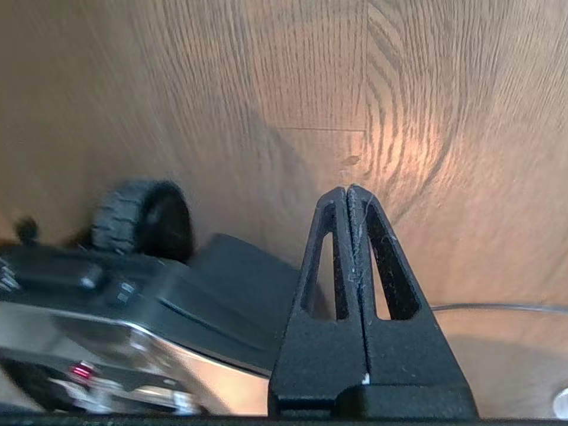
The spot at pixel x=122, y=39 further away than the spot at pixel x=215, y=306?
(A) Yes
(B) No
Answer:
(A)
Give me the depth of the spot at pixel x=546, y=344.
(A) 0.539m
(B) 0.818m
Answer:
(A)
Depth estimate for the spot at pixel x=159, y=119, please.
(A) 0.938m
(B) 0.255m
(C) 0.489m
Answer:
(C)
